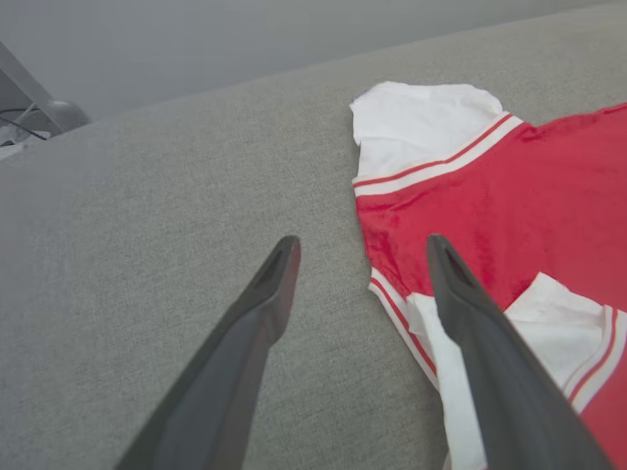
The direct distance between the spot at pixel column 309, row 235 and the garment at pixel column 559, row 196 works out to 20 cm.
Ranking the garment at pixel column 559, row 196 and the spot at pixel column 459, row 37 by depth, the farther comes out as the spot at pixel column 459, row 37.
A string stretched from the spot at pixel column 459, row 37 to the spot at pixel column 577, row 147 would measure 21 cm.
